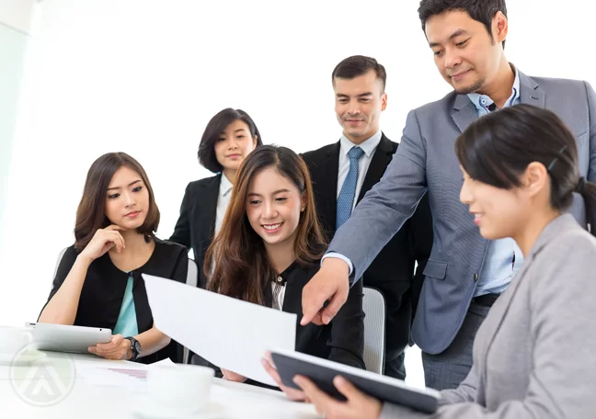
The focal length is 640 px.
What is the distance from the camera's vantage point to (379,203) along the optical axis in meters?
1.96

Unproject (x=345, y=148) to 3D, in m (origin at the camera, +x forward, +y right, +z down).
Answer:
(3.10, 0.23, -0.29)

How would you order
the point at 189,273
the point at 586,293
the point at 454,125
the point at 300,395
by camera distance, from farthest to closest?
the point at 189,273 > the point at 454,125 > the point at 300,395 > the point at 586,293

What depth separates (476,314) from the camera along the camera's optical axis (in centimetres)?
189

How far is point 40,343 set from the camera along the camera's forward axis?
1.84 m

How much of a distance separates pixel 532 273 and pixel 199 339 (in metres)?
0.74

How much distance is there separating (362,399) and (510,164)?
18.5 inches

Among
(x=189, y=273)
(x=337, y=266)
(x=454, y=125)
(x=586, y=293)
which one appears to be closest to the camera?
(x=586, y=293)

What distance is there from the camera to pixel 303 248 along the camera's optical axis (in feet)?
7.47

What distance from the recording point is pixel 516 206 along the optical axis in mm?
1141

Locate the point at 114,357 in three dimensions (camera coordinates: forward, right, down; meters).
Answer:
(1.95, -0.56, 0.45)

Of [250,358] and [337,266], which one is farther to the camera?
[337,266]

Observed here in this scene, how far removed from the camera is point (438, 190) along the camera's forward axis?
77.9 inches

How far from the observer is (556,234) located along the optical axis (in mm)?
1072

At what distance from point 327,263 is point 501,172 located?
0.69m

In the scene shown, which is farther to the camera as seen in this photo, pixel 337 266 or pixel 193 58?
pixel 193 58

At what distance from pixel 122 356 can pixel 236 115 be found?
1.67m

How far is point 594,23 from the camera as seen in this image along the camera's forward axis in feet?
12.9

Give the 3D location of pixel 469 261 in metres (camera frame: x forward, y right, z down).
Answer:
(1.88, 0.50, 0.15)

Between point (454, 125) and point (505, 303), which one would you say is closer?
point (505, 303)

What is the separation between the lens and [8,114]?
471 centimetres

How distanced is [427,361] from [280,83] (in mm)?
3297

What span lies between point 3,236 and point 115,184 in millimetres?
2534
